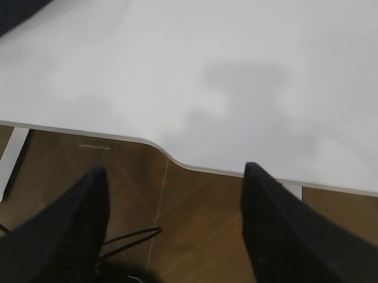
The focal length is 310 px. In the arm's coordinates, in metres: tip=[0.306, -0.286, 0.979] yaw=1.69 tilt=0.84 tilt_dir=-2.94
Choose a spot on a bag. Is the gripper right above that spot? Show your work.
Bag: at (11, 4)
Spot straight below the gripper: (195, 248)
Gap right in the image ≈ -0.235 m
Gap up in the image ≈ 0.296 m
Image right, in the arm's axes = (cos(yaw), sin(yaw)) = (cos(1.69), sin(1.69)) = (-0.119, 0.993)
Image up, in the arm's axes = (-sin(yaw), cos(yaw)) = (-0.993, -0.119)
Move = gap right × image right + gap up × image up = -0.235 × (-0.119, 0.993) + 0.296 × (-0.993, -0.119) = (-0.266, -0.269) m
Goal = tip + move = (0.306, -0.286) + (-0.266, -0.269) = (0.040, -0.555) m
Length of the move = √((-0.266)² + (-0.269)²) = 0.378 m
Lined up (within 0.02 m)? 0.378 ≥ 0.02, so no
